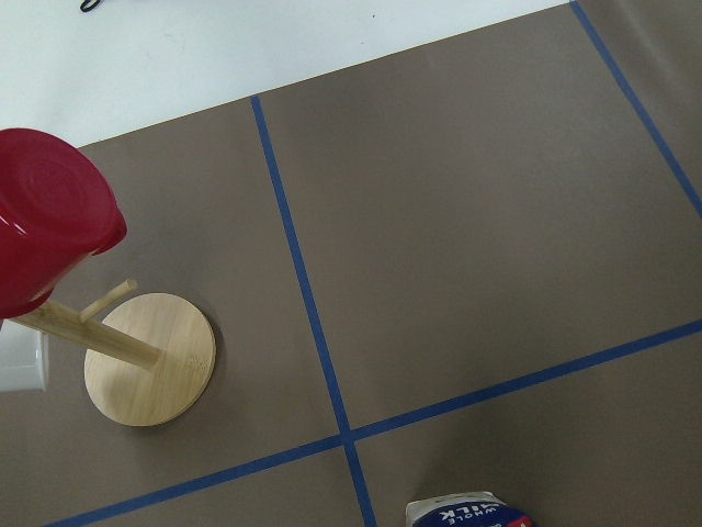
Operator: Has the surface at (484, 377) got more than 10 inches of space between it and the camera?
Robot: Yes
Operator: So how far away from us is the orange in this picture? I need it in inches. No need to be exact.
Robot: I don't see an orange.
Operator: Where in the image do you see the wooden stand, and how far from the camera (in inches)?
Robot: (147, 357), 18 inches
Operator: the depth at the surface at (319, 473)? I need it in inches. No need to be exact.
Robot: 18 inches
